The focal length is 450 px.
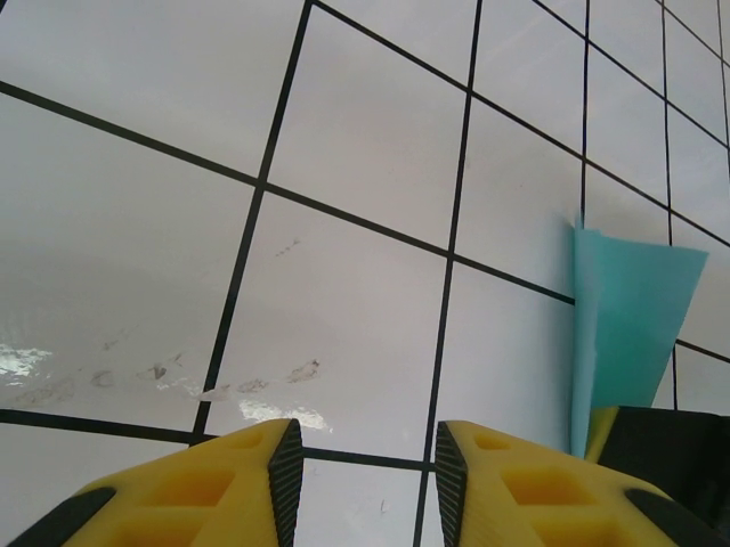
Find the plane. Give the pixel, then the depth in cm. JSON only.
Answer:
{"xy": [629, 308], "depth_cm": 27.9}

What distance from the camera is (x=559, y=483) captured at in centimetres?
7.0

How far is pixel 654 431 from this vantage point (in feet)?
0.638

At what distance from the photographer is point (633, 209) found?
31.6 cm

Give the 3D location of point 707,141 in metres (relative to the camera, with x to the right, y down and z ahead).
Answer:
(0.302, -0.118, 0.391)

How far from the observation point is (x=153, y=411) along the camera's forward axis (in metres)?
0.152

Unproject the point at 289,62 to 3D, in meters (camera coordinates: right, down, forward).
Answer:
(-0.033, -0.096, 0.201)

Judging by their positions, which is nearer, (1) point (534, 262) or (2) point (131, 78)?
(2) point (131, 78)

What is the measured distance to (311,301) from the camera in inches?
7.35

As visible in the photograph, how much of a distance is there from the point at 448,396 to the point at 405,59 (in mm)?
173

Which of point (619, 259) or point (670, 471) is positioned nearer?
point (670, 471)

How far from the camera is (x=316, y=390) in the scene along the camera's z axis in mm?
181

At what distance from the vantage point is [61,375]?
14.1cm

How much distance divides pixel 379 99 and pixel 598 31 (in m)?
0.224

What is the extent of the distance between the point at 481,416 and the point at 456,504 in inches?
5.84

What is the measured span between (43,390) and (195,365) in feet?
0.148

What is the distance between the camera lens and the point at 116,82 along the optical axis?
0.540ft

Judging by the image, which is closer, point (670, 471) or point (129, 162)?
point (129, 162)
